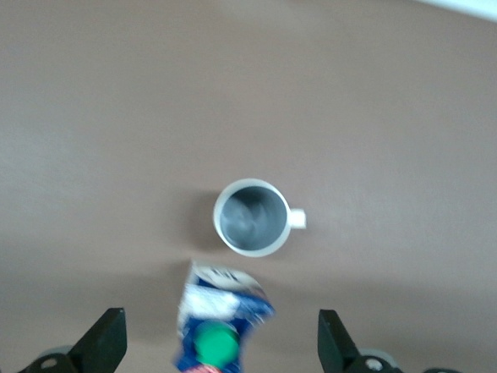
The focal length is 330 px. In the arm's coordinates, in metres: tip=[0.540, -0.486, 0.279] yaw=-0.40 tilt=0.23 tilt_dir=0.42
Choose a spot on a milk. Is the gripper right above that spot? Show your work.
Milk: at (218, 331)
Spot straight below the gripper: (207, 283)
Error right in the picture ~ 0.009 m
Error up in the picture ~ -0.042 m
Picture right, in the arm's axes = (cos(yaw), sin(yaw)) = (cos(-0.40), sin(-0.40)) = (0.921, -0.389)
Picture up, in the arm's axes = (-sin(yaw), cos(yaw)) = (0.389, 0.921)
Move = error right * picture right + error up * picture up = 0.009 * (0.921, -0.389) + (-0.042) * (0.389, 0.921) = (-0.008, -0.042) m
Target = tip + move = (0.540, -0.486) + (-0.008, -0.042) = (0.532, -0.528) m
Length of the move = sqrt((-0.008)**2 + (-0.042)**2) = 0.043 m
Lined up (within 0.02 m)? 0.043 >= 0.02, so no
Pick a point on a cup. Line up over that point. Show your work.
Cup: at (251, 218)
Spot straight below the gripper: (207, 283)
Error right in the picture ~ 0.066 m
Error up in the picture ~ 0.067 m
Picture right, in the arm's axes = (cos(yaw), sin(yaw)) = (cos(-0.40), sin(-0.40)) = (0.921, -0.389)
Picture up, in the arm's axes = (-sin(yaw), cos(yaw)) = (0.389, 0.921)
Move = error right * picture right + error up * picture up = 0.066 * (0.921, -0.389) + 0.067 * (0.389, 0.921) = (0.087, 0.036) m
Target = tip + move = (0.540, -0.486) + (0.087, 0.036) = (0.627, -0.450) m
Length of the move = sqrt(0.087**2 + 0.036**2) = 0.094 m
Lined up before the move (within 0.02 m)? 0.094 >= 0.02, so no
